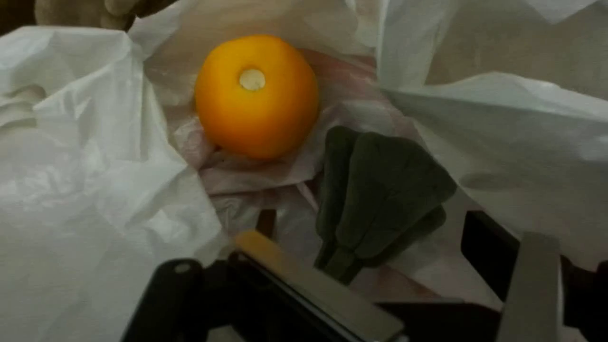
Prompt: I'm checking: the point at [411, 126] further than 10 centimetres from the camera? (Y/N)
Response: Y

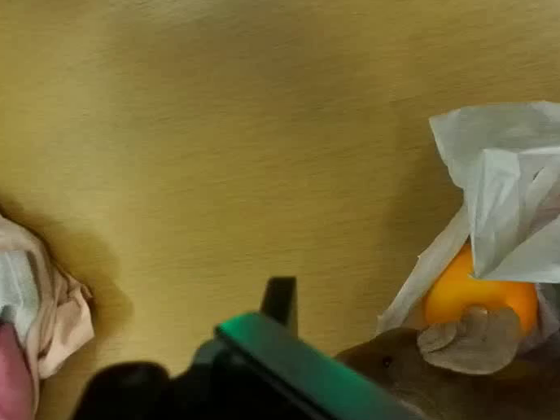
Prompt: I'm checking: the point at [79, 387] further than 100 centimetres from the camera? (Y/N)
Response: N

